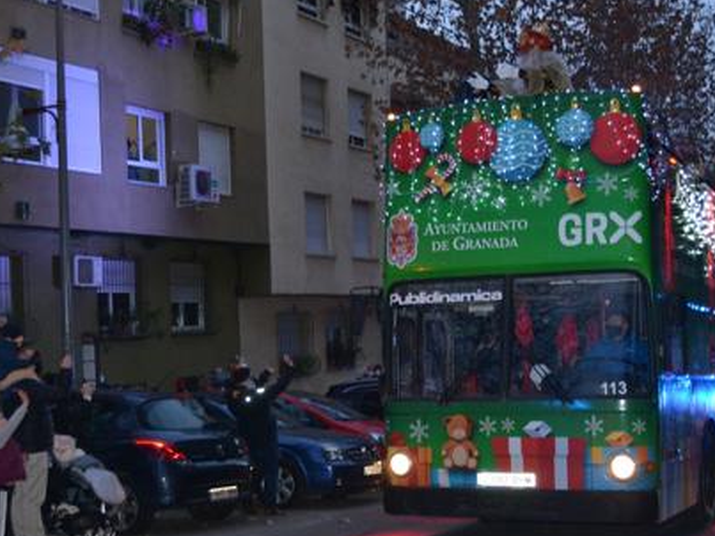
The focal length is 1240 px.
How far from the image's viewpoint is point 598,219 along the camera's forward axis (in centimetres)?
1009

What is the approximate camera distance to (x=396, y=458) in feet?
34.5

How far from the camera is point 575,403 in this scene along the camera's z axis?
986cm

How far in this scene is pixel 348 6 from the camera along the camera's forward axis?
102 ft

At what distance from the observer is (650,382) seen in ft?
32.0

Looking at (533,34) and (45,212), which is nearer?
(533,34)

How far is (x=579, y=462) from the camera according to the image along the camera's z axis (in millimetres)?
9851

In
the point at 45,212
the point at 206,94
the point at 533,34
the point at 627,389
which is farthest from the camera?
the point at 206,94

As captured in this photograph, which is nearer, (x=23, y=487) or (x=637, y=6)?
(x=23, y=487)

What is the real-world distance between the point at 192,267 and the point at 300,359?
440 cm

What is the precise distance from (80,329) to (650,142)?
46.7 ft

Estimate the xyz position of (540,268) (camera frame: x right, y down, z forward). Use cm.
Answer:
(150, 1, 1019)

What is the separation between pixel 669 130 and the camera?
2871cm

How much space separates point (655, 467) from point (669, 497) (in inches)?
22.5

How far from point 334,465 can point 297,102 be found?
14233 millimetres

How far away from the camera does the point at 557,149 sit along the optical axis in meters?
10.4

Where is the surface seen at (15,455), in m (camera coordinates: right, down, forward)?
(-2.92, 1.60, 10.56)

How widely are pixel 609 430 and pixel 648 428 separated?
304mm

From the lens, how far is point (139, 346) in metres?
23.9

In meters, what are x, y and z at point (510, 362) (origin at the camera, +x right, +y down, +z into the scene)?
(1.24, 0.77, 10.12)

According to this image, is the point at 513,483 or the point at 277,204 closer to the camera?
the point at 513,483

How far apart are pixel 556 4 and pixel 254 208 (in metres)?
7.54

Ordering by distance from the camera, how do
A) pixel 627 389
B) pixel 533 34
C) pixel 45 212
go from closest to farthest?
1. pixel 627 389
2. pixel 533 34
3. pixel 45 212
